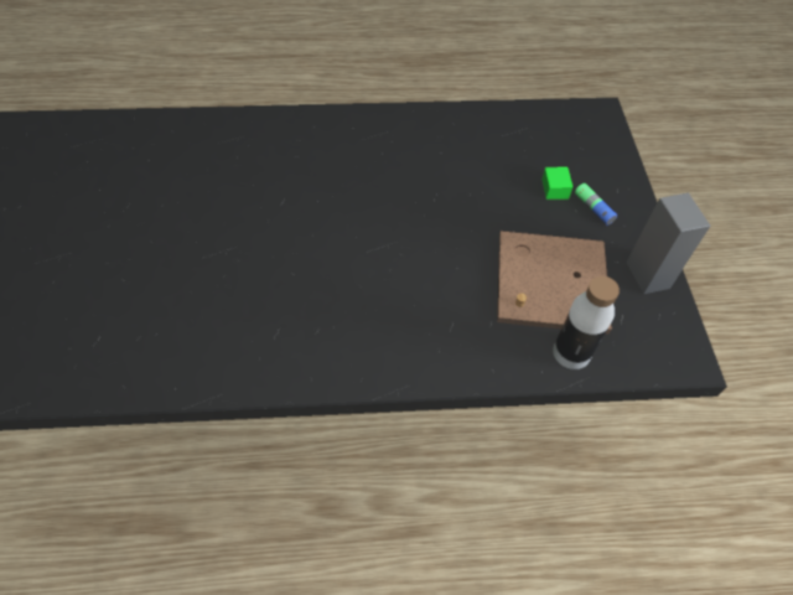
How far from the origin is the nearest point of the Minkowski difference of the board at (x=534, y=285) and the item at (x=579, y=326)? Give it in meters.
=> 0.009
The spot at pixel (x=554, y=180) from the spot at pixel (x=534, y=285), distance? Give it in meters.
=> 0.173
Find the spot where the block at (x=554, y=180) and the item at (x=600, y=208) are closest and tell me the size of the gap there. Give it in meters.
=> 0.009
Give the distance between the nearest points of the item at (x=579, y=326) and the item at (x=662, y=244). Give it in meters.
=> 0.111
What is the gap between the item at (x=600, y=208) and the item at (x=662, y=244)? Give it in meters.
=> 0.063
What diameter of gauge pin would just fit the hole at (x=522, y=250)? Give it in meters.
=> 0.020
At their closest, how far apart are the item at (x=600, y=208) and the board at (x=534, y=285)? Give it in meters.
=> 0.036
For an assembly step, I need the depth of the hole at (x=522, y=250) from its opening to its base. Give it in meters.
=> 0.004
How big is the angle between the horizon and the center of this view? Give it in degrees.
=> 56
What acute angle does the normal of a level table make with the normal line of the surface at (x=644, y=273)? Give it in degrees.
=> 90
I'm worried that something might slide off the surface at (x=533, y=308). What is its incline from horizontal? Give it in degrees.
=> 0
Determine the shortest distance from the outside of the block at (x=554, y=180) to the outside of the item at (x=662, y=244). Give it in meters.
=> 0.124
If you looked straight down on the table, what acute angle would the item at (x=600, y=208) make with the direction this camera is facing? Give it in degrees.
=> 33
